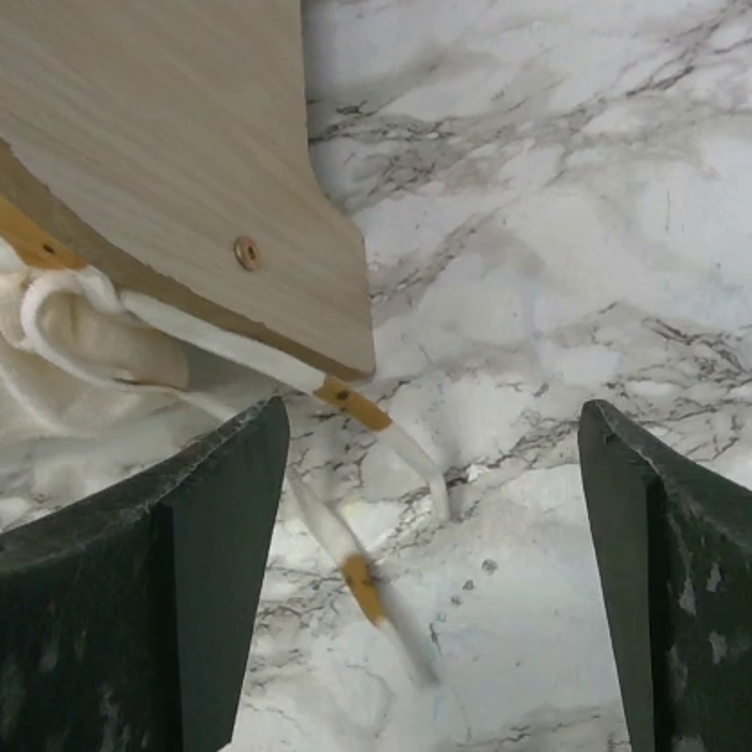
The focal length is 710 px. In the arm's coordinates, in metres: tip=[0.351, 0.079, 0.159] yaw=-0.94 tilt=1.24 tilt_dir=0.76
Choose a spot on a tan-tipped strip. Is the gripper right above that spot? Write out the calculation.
Tan-tipped strip: at (337, 393)
Where the gripper would land: (571, 491)
Offset right in the image ≈ -0.072 m
Offset up in the image ≈ 0.033 m
Image right, in the arm's axes = (cos(yaw), sin(yaw)) = (cos(-0.94), sin(-0.94)) = (0.590, -0.808)
Image up, in the arm's axes = (-sin(yaw), cos(yaw)) = (0.808, 0.590)
Move = offset right · image right + offset up · image up = -0.072 · (0.590, -0.808) + 0.033 · (0.808, 0.590) = (-0.016, 0.078) m
New position = tip + move = (0.351, 0.079) + (-0.016, 0.078) = (0.335, 0.157) m
Length of the move = √((-0.016)² + 0.078²) = 0.080 m
Lined up (within 0.02 m)? 0.080 ≥ 0.02, so no
